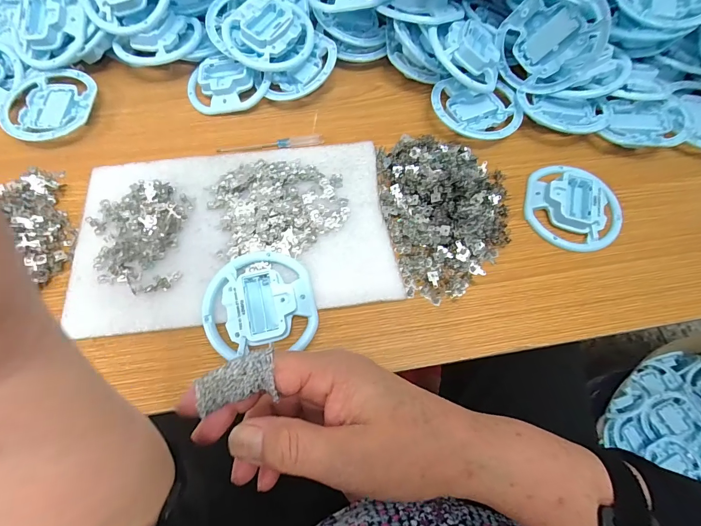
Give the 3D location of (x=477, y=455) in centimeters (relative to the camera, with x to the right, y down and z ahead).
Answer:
(6.4, 9.7, 18.5)

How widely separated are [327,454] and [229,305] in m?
0.18

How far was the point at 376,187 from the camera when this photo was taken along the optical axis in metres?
0.38

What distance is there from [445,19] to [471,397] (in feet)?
1.41

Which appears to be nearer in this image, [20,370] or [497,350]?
[20,370]

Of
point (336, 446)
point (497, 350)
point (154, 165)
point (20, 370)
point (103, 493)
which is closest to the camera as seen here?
point (20, 370)

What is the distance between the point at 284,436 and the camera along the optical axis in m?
0.17

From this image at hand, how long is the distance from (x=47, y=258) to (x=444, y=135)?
0.44 metres

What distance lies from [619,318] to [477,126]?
9.66 inches

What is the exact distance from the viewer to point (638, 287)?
1.190 ft

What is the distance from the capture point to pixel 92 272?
0.33m

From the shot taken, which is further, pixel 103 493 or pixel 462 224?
pixel 462 224

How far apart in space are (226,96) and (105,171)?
15.7 centimetres

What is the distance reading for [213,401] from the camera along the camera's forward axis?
18.2 centimetres

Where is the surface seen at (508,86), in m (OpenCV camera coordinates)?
(0.190, -0.213, 0.434)

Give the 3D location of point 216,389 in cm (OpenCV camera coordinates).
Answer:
(-6.8, 6.4, 18.1)

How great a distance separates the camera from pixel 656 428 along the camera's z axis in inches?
27.29

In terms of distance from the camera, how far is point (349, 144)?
402 millimetres

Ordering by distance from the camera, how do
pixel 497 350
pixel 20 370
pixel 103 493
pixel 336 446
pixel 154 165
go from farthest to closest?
1. pixel 154 165
2. pixel 497 350
3. pixel 336 446
4. pixel 103 493
5. pixel 20 370

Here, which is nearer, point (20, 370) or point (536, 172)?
point (20, 370)

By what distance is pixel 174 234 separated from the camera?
0.35 m

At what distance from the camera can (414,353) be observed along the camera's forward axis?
328 mm

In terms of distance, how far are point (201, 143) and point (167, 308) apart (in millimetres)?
199
